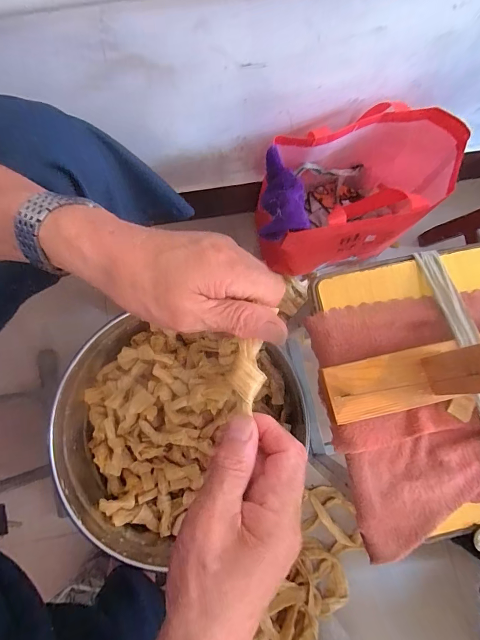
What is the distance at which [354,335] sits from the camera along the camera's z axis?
0.317m

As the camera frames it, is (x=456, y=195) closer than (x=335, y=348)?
No

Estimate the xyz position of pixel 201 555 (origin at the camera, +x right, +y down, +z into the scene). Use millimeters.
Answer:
(-20, 121, 187)

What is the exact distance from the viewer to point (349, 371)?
0.972 feet

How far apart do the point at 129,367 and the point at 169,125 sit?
353mm

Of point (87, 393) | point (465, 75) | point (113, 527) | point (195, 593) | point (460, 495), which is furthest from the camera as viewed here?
point (465, 75)

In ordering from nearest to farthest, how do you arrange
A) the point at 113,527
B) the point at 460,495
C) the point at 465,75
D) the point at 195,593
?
1. the point at 195,593
2. the point at 460,495
3. the point at 113,527
4. the point at 465,75

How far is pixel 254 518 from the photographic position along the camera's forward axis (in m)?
0.197

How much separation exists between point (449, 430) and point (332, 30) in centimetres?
45.5

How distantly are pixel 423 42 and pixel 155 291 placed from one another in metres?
0.507

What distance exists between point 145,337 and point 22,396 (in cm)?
34.3

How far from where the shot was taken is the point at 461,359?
246 mm

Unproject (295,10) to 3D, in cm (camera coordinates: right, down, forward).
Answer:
(6.1, -33.8, 38.2)

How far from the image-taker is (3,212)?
0.732 feet

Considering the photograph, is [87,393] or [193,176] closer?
[87,393]

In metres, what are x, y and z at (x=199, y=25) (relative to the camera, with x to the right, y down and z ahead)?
(-0.044, -0.319, 0.379)

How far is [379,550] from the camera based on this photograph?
293 mm

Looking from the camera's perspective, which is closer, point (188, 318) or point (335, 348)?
point (188, 318)

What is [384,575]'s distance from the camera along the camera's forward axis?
693mm

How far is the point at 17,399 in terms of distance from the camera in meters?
0.656

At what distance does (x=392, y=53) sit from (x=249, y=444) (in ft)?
1.741

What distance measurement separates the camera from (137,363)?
1.585 feet

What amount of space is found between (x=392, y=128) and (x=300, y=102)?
164 millimetres
